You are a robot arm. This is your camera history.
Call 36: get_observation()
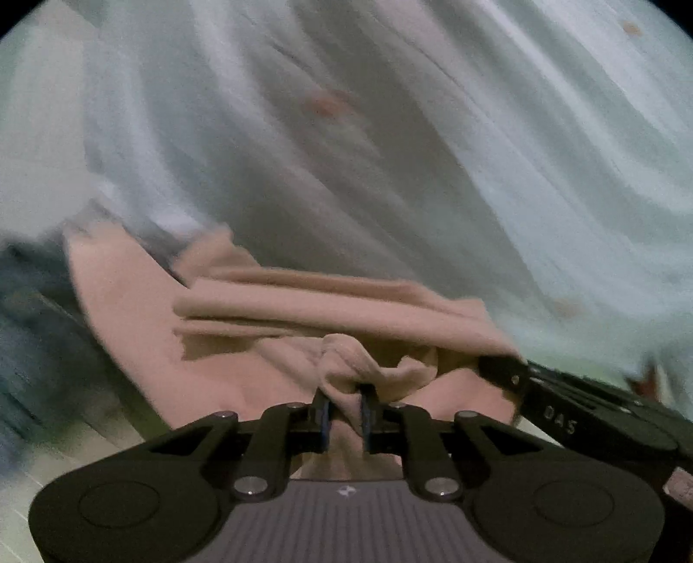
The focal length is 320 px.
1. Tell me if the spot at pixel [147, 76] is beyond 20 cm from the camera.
Yes.
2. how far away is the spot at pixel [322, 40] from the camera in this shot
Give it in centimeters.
Looks like 29.5 cm.
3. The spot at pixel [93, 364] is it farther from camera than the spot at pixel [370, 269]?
No.
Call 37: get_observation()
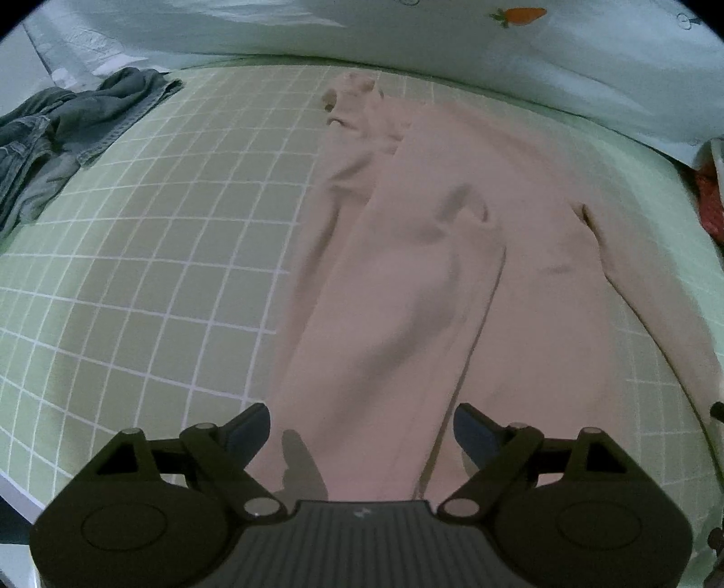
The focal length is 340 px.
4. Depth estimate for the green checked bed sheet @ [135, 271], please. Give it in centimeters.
Looks like 23.8 cm.
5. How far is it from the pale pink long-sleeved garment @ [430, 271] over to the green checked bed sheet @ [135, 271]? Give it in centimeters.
I'd say 24.2 cm.
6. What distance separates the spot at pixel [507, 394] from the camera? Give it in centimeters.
It's about 20.6 cm away.
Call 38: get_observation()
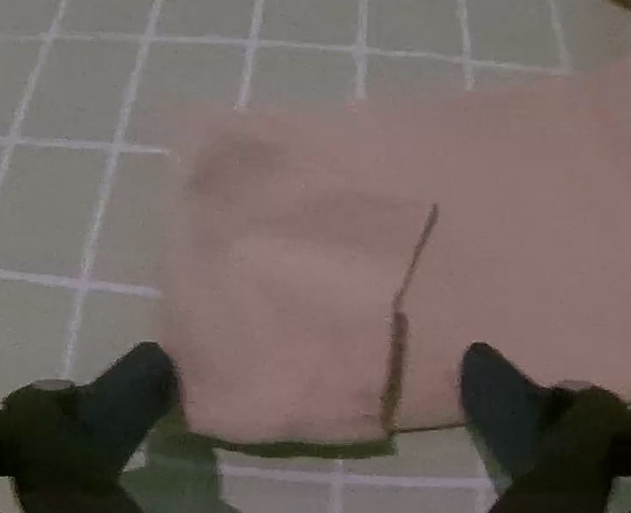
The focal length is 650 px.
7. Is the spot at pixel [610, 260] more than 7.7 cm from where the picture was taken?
Yes.
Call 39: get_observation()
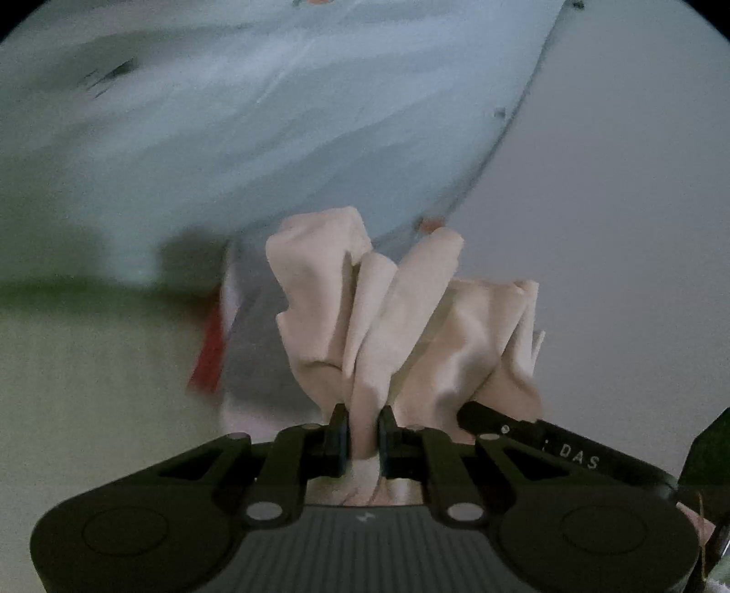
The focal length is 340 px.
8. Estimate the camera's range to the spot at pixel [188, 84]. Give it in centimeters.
It's roughly 22.6 cm from the lens.
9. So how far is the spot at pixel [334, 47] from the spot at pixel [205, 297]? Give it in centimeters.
38.7 cm
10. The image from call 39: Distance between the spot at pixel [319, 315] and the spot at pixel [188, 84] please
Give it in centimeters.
Just about 28.5 cm.
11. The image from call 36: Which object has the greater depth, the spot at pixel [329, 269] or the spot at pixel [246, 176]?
That's the spot at pixel [329, 269].
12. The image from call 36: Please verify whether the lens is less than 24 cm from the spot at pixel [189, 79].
No.
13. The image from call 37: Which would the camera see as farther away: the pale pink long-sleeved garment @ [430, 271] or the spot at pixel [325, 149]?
I think the spot at pixel [325, 149].
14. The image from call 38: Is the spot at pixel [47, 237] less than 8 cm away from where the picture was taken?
No.
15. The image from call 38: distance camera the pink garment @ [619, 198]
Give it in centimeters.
About 19.5 cm.
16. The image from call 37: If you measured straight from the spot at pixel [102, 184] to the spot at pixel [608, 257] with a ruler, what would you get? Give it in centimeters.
roughly 56.3 cm
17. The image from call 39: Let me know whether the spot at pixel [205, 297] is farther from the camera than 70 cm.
No.
